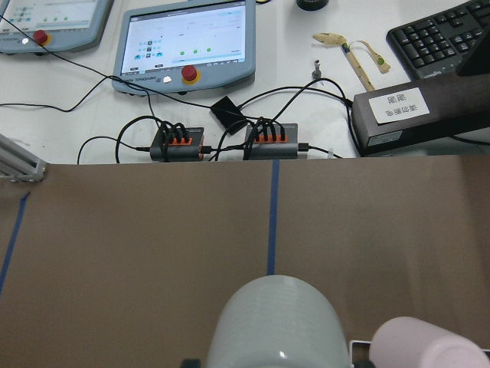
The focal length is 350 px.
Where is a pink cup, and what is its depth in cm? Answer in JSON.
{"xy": [432, 343], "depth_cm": 26.8}
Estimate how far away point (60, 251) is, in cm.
52.1
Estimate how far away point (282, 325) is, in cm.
17.0
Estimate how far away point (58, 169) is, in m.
0.571
